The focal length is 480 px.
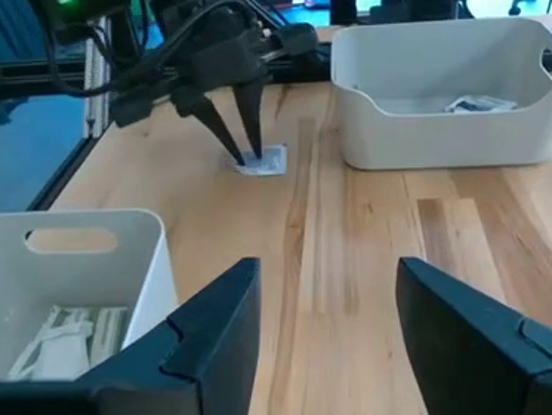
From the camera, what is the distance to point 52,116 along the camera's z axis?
2450 millimetres

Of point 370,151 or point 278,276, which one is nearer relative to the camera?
point 278,276

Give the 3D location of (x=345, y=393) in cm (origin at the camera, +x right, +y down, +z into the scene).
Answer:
(3.8, 10.2, 26.5)

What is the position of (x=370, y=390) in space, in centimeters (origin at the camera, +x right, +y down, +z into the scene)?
(5.2, 10.0, 26.4)

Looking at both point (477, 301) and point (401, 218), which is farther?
point (401, 218)

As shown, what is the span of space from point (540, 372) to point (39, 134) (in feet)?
8.397

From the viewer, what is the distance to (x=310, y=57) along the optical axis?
0.548m

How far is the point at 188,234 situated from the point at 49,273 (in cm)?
10.6

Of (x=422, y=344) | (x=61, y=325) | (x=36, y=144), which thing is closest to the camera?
(x=422, y=344)

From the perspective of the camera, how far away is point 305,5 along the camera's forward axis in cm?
82.8

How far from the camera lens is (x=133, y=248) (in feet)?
0.949

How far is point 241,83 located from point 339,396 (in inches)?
10.09

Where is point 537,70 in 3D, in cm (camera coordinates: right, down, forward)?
(24.2, -12.6, 42.8)

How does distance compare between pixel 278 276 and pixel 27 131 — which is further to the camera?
pixel 27 131

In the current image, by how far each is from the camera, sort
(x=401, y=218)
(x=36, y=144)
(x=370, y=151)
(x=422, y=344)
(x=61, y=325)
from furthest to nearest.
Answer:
(x=36, y=144)
(x=370, y=151)
(x=401, y=218)
(x=61, y=325)
(x=422, y=344)

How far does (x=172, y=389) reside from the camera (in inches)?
2.09

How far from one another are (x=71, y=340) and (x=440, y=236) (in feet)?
0.840

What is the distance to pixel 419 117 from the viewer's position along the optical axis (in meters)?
0.371

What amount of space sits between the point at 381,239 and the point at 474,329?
286mm

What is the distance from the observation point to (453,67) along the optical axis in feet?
1.554

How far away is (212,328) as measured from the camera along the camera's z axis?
7.2 cm

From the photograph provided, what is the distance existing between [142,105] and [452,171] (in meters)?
0.263

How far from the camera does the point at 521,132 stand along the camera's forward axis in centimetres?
37.2
